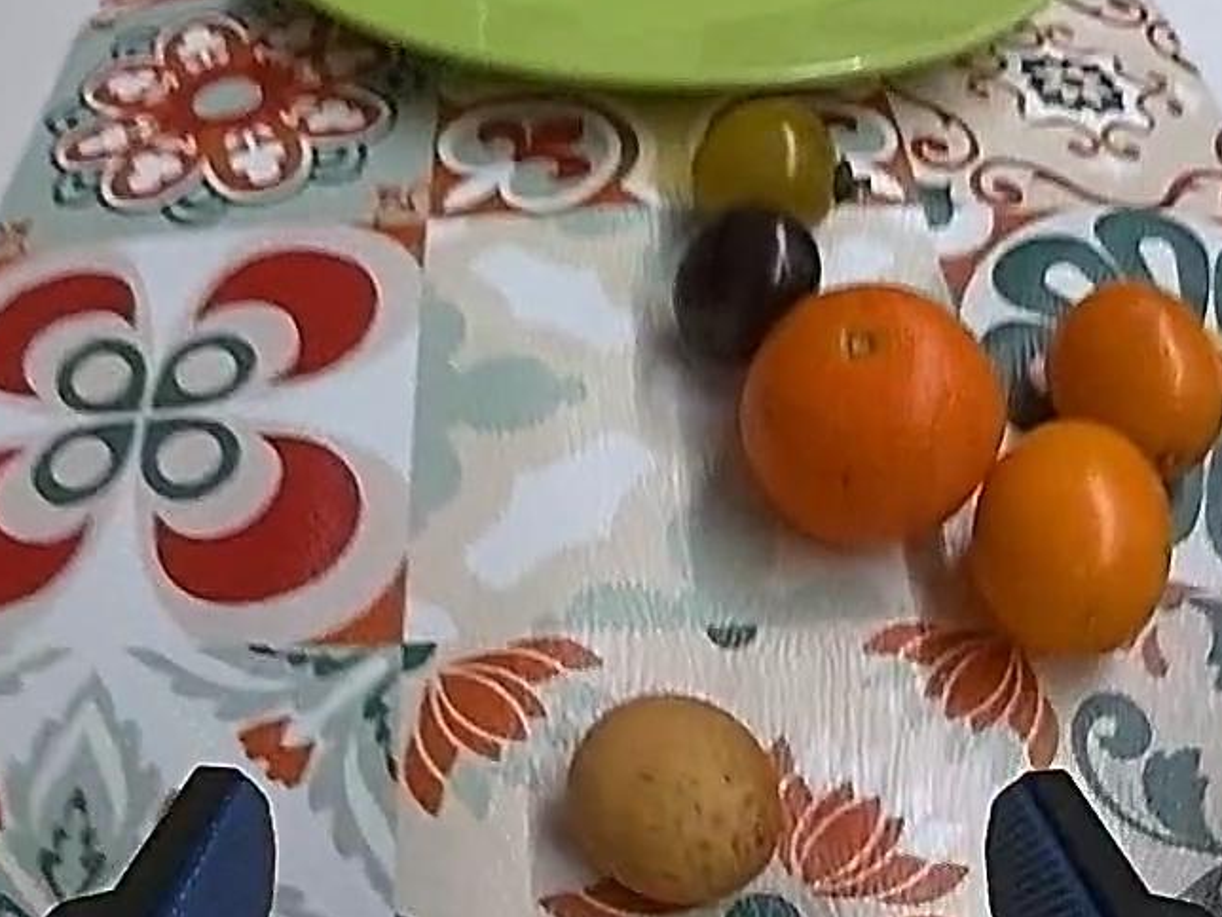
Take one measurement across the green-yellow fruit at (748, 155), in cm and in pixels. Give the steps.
Real size ≈ 2.7 cm
Endpoints: (693, 149), (840, 166)
Apparent size = √((840 - 693)² + (166 - 149)²) = 148 px
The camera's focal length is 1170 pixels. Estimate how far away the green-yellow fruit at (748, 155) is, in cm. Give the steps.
Depth = focal length × real size / apparent size = 1170 × 2.7 / 148 = 21.3 cm
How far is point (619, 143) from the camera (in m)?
0.236
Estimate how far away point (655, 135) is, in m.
0.238
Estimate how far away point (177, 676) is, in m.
0.168
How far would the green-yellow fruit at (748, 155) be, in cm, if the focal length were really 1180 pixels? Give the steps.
Depth = focal length × real size / apparent size = 1180 × 2.7 / 148 = 21.5 cm
